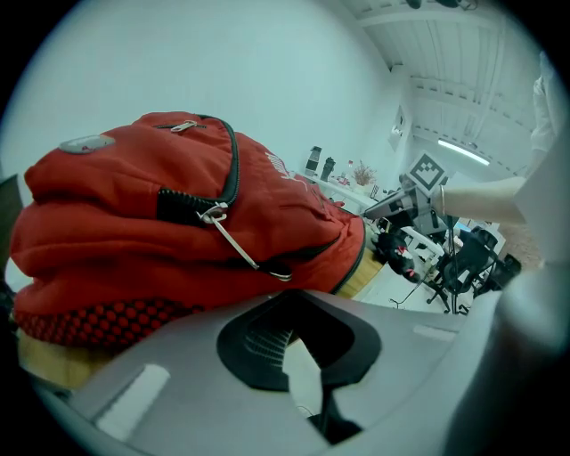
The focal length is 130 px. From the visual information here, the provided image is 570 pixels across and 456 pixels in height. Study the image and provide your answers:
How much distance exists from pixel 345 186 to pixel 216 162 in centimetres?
113.0

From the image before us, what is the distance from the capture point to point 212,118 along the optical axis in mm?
155

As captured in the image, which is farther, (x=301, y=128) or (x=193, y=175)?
(x=301, y=128)

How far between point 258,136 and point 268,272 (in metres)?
0.988

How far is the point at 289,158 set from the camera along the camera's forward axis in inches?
40.74

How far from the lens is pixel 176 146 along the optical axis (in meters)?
0.065

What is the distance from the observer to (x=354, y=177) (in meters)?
1.062

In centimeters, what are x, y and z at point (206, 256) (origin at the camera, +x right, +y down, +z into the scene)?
(-4.2, 1.6, 6.4)

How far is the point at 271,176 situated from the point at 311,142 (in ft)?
3.800

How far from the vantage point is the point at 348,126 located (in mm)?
1144

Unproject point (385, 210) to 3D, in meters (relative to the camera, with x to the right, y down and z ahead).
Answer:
(0.213, -0.035, 0.251)

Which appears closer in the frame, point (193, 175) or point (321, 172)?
point (193, 175)

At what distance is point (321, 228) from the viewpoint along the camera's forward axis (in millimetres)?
148

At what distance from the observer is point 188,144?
0.244 ft

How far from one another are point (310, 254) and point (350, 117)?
163.5 centimetres

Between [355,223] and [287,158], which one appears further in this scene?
[287,158]

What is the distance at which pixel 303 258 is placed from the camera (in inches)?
5.78

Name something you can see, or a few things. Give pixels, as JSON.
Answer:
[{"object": "backpack", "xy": [134, 206]}]
